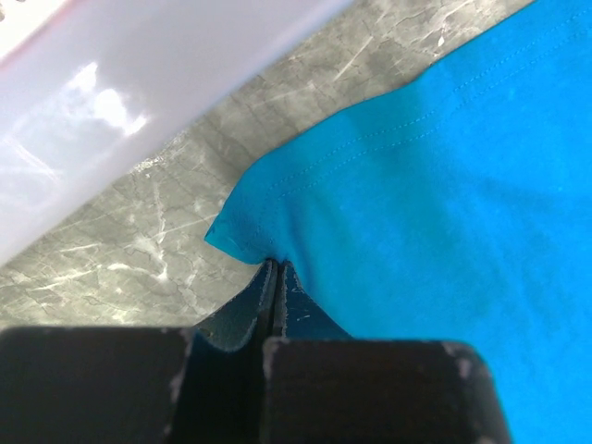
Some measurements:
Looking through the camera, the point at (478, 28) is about 0.14 metres away.
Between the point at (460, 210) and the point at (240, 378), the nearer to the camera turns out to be the point at (240, 378).
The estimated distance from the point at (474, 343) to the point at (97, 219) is 0.20 metres.
